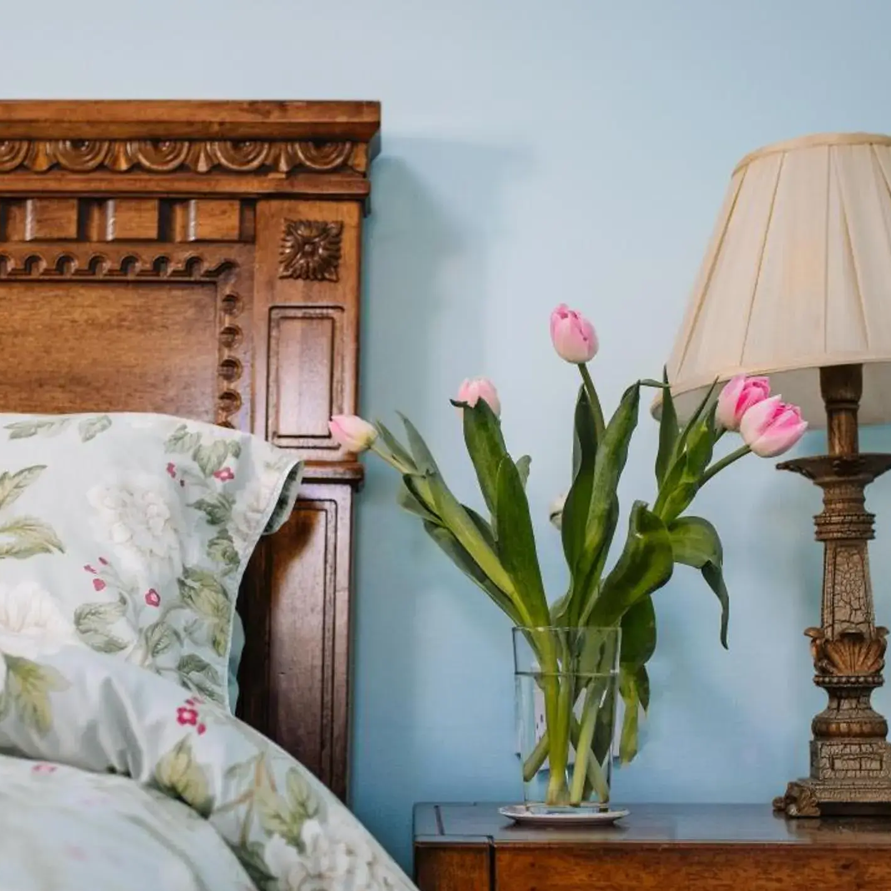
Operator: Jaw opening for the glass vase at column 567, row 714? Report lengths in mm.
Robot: 83 millimetres.
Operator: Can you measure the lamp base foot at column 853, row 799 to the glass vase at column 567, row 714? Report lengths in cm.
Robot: 25.6 centimetres.
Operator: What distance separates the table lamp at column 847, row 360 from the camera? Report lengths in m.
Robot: 1.446 metres.
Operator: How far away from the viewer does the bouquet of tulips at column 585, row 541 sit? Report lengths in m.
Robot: 1.511 metres.
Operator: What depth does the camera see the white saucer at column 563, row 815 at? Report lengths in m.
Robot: 1.463 metres.
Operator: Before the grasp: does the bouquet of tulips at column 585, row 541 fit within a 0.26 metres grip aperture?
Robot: No.
